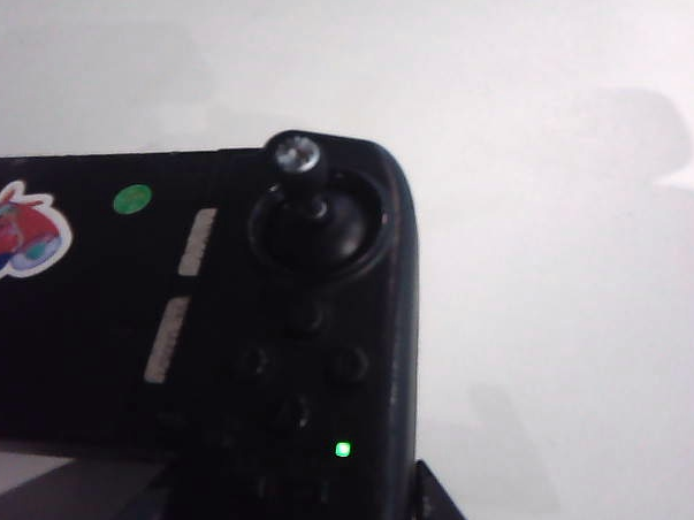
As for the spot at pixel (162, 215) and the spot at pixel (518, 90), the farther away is the spot at pixel (518, 90).
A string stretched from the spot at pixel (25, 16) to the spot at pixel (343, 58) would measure 158 millimetres.
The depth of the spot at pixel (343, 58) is 193 millimetres.
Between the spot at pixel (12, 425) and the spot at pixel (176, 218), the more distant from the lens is the spot at pixel (176, 218).
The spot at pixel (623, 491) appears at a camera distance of 111 millimetres.
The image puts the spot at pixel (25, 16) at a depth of 241 millimetres.
